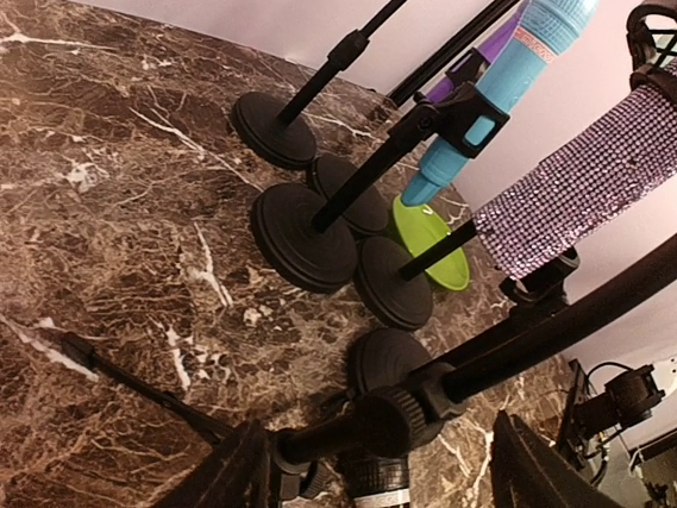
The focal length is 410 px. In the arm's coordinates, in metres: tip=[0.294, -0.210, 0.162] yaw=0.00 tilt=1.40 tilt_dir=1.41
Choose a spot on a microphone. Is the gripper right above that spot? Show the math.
Microphone: at (583, 186)
Going straight down, the gripper lands at: (176, 500)
Error right in the picture ≈ 0.042 m
Error up in the picture ≈ 0.081 m
Picture right, in the arm's axes = (cos(yaw), sin(yaw)) = (cos(0.00), sin(0.00)) = (1.000, 0.000)
Picture up, in the arm's axes = (-sin(yaw), cos(yaw)) = (0.000, 1.000)
Move = error right · picture right + error up · picture up = 0.042 · (1.000, 0.000) + 0.081 · (0.000, 1.000) = (0.042, 0.081) m
Goal = tip + move = (0.294, -0.210) + (0.042, 0.081) = (0.336, -0.129) m
Distance to move = √(0.042² + 0.081²) = 0.091 m
Lined up (within 0.02 m)? 0.091 ≥ 0.02, so no
